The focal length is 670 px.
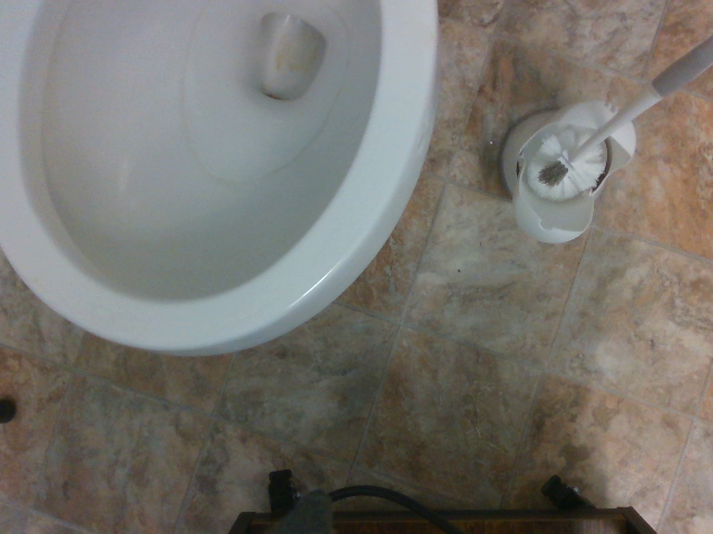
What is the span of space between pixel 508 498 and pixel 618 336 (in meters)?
0.25

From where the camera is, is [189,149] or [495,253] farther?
[495,253]

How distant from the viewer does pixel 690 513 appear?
2.803 feet

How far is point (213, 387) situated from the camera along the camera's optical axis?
0.88 metres

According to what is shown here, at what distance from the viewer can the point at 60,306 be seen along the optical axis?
0.53 meters

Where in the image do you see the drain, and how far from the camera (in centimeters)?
(292,50), 78.8 centimeters

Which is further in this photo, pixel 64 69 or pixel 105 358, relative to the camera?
pixel 105 358

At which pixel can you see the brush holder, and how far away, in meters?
(557,179), 0.762 meters

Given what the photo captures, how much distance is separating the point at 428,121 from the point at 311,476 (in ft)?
1.75

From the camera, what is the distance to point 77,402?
35.09 inches

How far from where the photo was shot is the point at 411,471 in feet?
2.85

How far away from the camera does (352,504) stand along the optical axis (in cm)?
86.5

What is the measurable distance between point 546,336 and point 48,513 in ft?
2.25

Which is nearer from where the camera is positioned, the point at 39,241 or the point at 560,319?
the point at 39,241

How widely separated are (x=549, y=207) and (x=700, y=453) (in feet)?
1.29

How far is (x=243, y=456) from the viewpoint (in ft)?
2.88

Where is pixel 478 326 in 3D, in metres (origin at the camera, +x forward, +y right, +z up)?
(0.873, 0.159, -0.074)

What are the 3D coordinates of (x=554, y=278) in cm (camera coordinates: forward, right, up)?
(87.0, 25.5, -1.2)

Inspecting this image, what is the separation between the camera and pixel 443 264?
0.88 meters
